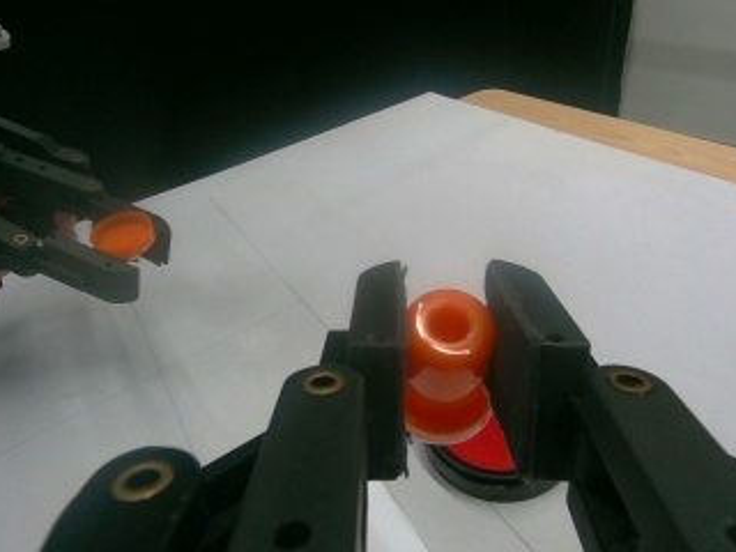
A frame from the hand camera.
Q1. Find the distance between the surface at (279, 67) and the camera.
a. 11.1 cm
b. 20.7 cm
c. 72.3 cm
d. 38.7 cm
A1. c

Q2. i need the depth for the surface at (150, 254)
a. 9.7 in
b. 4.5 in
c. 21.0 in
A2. a

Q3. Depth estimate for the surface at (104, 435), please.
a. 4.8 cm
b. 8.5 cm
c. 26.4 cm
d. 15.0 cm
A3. c

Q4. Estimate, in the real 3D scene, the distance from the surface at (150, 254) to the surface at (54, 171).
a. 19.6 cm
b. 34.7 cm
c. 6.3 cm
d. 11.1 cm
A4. c

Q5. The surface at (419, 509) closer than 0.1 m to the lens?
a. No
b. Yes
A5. a

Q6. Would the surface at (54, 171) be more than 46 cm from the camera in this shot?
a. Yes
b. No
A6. b

